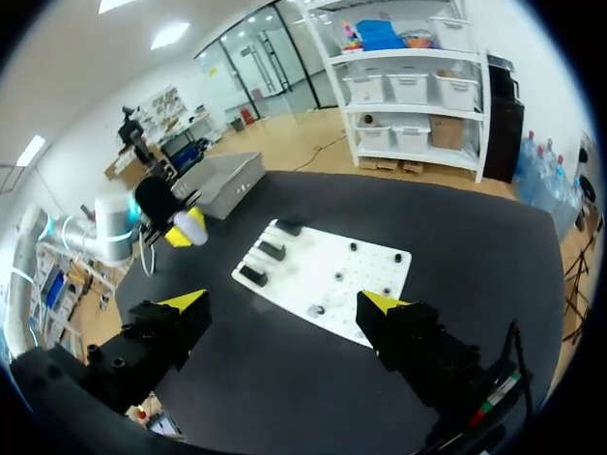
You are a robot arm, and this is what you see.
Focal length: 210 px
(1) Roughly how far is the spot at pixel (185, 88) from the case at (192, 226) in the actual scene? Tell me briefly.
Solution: The distance is about 5085 mm.
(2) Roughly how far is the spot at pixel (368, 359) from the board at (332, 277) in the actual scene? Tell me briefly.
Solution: The distance is about 144 mm.
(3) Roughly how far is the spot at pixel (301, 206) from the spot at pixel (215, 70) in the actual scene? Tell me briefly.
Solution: The distance is about 4979 mm.
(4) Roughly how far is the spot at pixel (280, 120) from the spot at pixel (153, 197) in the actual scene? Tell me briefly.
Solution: The distance is about 3764 mm.
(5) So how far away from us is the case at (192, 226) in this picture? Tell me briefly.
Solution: It's about 237 mm away.
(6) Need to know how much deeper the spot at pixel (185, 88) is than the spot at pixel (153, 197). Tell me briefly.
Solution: The spot at pixel (185, 88) is farther by 3004 mm.
